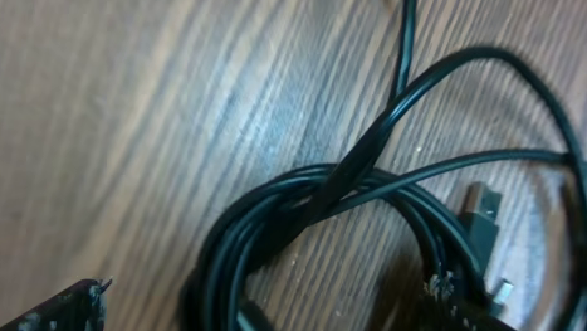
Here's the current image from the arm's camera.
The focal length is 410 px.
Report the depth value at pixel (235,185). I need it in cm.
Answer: 16.4cm
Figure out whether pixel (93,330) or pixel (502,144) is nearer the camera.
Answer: pixel (93,330)
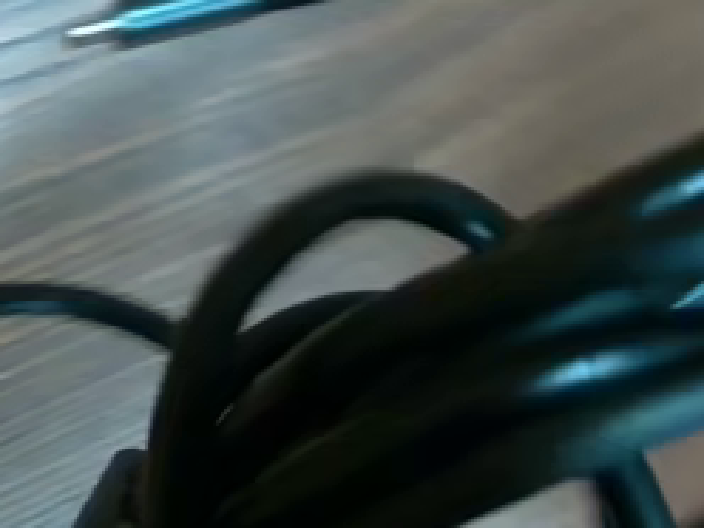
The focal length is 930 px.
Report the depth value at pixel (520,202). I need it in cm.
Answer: 29.1cm
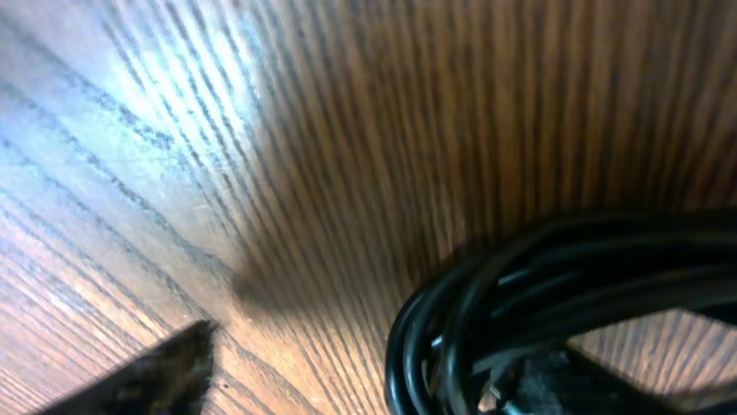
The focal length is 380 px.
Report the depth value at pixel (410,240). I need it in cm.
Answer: 8.3cm
